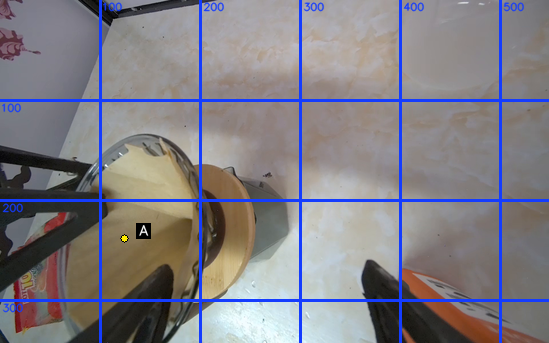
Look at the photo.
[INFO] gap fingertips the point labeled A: 4.2 inches
